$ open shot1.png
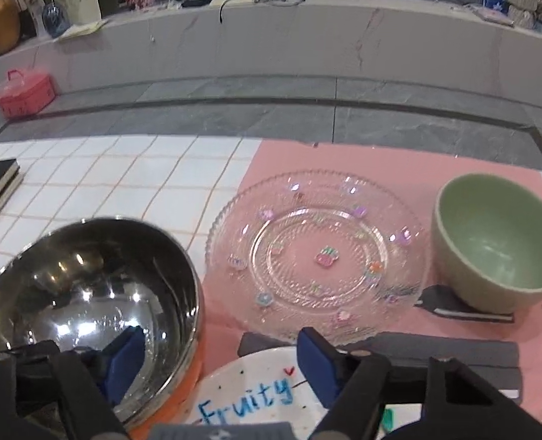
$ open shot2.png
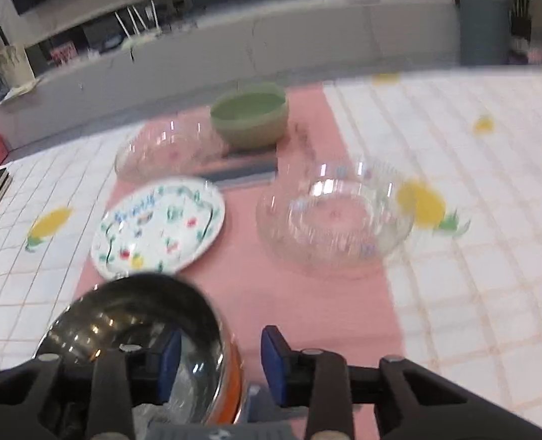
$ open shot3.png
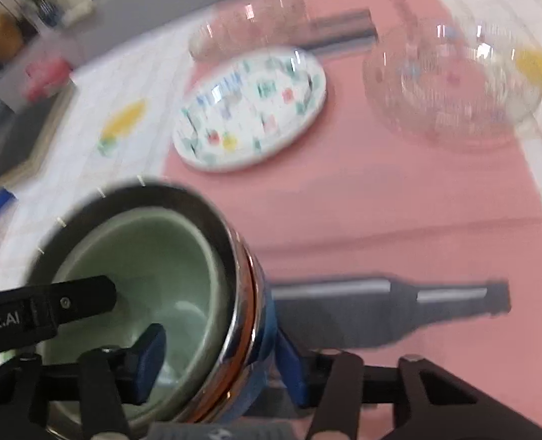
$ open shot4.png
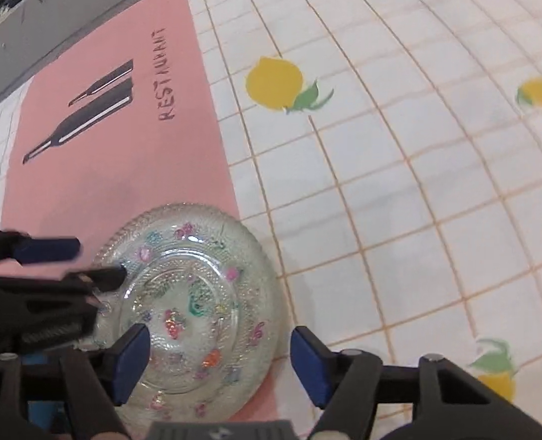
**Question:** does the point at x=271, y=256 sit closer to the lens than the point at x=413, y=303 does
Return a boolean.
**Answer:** False

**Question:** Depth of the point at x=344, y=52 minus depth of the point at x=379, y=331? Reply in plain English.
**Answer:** The depth gap between the point at x=379, y=331 and the farther point at x=344, y=52 is 8.8 centimetres.

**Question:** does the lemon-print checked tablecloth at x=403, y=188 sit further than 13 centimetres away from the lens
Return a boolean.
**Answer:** True

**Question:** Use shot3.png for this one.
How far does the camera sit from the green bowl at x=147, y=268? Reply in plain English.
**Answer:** From the lens, the green bowl at x=147, y=268 is about 15.6 centimetres away.

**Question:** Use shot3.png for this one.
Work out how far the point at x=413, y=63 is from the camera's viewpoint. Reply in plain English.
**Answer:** The estimated depth of the point at x=413, y=63 from the camera is 28.0 centimetres.

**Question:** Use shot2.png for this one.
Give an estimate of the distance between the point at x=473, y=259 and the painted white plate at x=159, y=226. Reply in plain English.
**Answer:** The distance separating the point at x=473, y=259 and the painted white plate at x=159, y=226 is roughly 29.8 centimetres.

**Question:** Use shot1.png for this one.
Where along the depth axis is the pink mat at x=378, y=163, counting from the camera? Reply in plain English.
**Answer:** The distance from the camera to the pink mat at x=378, y=163 is 32.5 centimetres.

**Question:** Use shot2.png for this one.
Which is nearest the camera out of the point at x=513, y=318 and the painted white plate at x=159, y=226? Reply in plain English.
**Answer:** Between the point at x=513, y=318 and the painted white plate at x=159, y=226, the lens is nearest to the point at x=513, y=318.

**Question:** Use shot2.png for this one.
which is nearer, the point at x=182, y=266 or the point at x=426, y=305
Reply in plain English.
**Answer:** Between the point at x=426, y=305 and the point at x=182, y=266, the nearer to the camera turns out to be the point at x=426, y=305.

